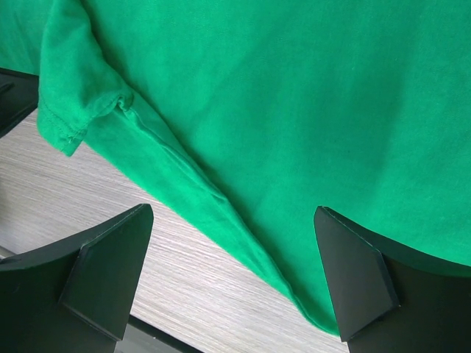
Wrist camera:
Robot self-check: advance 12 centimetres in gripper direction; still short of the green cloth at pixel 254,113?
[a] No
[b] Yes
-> a
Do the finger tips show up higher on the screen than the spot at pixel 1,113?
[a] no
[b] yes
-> a
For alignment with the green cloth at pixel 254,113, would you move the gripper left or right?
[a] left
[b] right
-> b
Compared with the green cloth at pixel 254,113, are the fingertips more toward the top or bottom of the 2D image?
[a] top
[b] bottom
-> b
